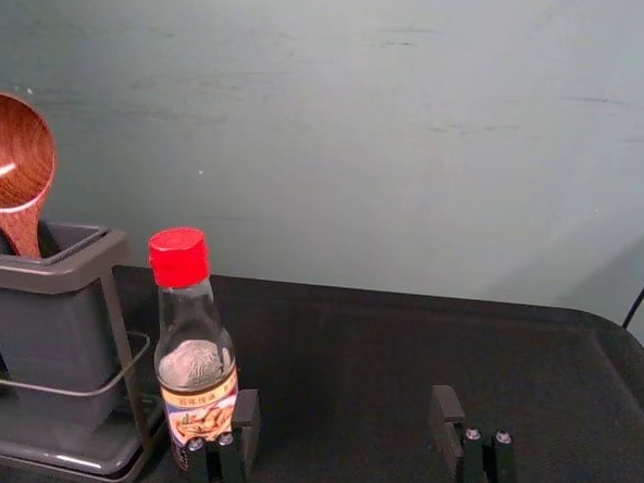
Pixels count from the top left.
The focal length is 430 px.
How much farther the point at (x=213, y=84) is than the bottle at (x=199, y=351) from the camera: 19.4 inches.
How much farther the point at (x=120, y=461) is than the point at (x=166, y=311) from the camera: 1.9 inches.
How much farther the point at (x=545, y=249) is than the point at (x=449, y=59) from the camera: 4.8 inches.
How much farther the point at (x=635, y=34) is than the point at (x=201, y=393) from the camera: 14.3 inches.
